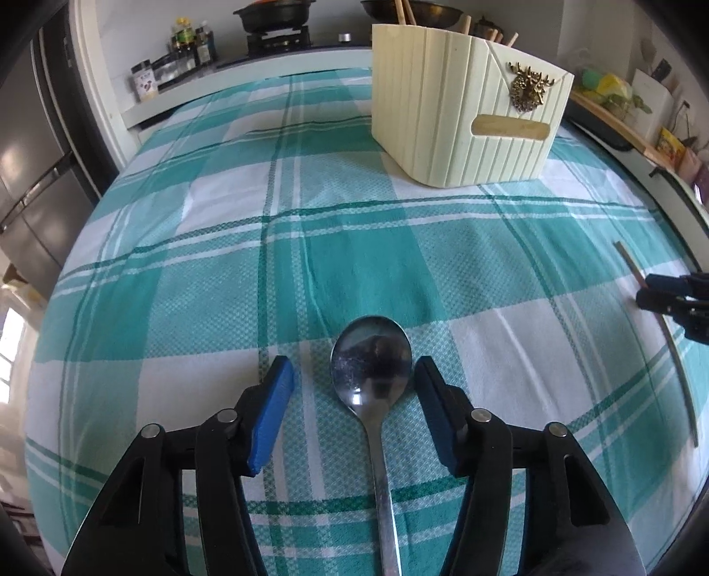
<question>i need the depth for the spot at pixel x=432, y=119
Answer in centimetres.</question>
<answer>15.2 centimetres</answer>
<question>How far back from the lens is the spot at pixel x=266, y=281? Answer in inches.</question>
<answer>5.9 inches</answer>
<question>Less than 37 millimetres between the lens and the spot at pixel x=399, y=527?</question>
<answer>No</answer>
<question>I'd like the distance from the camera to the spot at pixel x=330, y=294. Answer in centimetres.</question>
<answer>14.4 centimetres</answer>
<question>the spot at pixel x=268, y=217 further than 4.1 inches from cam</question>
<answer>Yes</answer>
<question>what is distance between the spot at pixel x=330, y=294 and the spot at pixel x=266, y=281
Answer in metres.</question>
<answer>0.038 metres</answer>
